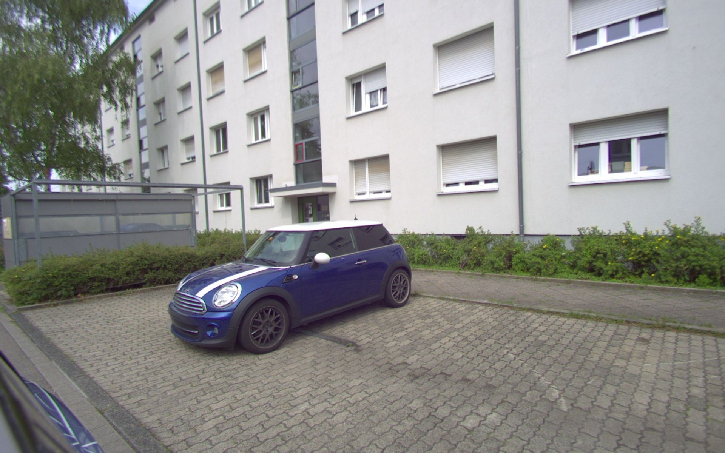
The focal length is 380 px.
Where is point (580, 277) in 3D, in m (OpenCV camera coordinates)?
(4.17, 0.94, 7.02)

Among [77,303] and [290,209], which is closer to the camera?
[77,303]

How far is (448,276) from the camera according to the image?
8153 mm

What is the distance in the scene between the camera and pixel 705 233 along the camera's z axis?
20.3 feet

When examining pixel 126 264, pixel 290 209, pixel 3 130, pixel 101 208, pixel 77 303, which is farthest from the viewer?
pixel 3 130

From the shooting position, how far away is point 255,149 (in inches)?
647

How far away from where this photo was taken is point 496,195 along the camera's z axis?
377 inches

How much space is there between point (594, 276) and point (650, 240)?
1.07 metres

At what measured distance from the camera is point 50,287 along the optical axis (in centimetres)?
709

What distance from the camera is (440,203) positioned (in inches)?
419

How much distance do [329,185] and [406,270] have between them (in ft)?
24.5

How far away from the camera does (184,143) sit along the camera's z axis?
21499 millimetres

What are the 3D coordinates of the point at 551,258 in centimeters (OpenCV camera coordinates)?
(385, 63, 746)

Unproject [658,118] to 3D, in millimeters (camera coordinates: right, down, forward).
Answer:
(6077, -2085, 7598)

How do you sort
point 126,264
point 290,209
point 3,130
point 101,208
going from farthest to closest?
point 3,130
point 290,209
point 101,208
point 126,264

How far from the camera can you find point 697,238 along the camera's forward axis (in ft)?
20.5

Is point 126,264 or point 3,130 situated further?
point 3,130

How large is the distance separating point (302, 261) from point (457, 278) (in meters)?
4.24

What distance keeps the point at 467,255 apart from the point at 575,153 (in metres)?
3.33

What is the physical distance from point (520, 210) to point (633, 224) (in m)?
2.41

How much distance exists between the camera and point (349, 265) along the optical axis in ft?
17.1

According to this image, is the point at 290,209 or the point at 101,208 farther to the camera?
the point at 290,209

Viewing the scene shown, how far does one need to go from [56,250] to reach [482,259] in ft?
35.0
